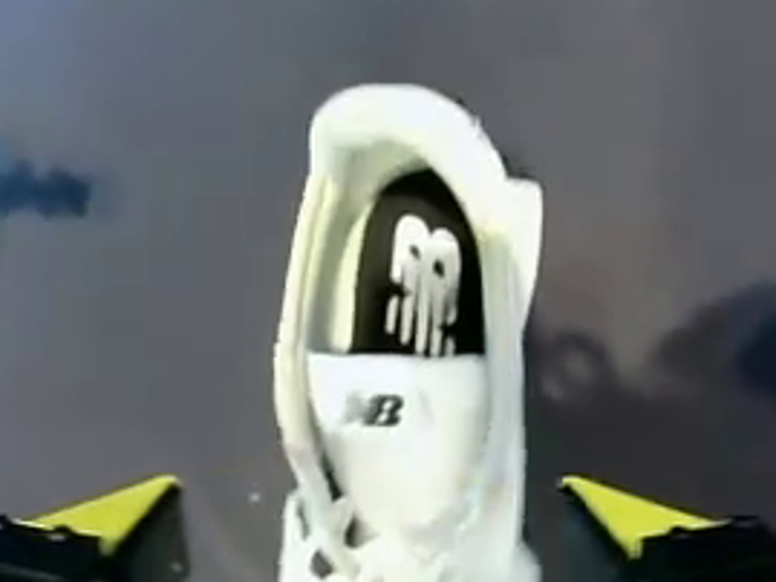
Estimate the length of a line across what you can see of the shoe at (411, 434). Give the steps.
True span: about 7.8 cm
Opposite edges: (276, 412), (526, 454)
Span in the image = sqrt((526 - 276)^2 + (454 - 412)^2) = 254 px
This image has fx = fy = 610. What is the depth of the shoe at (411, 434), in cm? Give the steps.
Distance from the camera = focal length * true span / span in the image = 610 * 7.8 / 254 = 18.7 cm
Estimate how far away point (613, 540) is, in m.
0.08
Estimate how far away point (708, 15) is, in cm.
25.8
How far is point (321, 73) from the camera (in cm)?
30.1
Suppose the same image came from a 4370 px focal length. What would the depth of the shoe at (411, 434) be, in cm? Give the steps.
Distance from the camera = focal length * true span / span in the image = 4370 * 7.8 / 254 = 134.2 cm
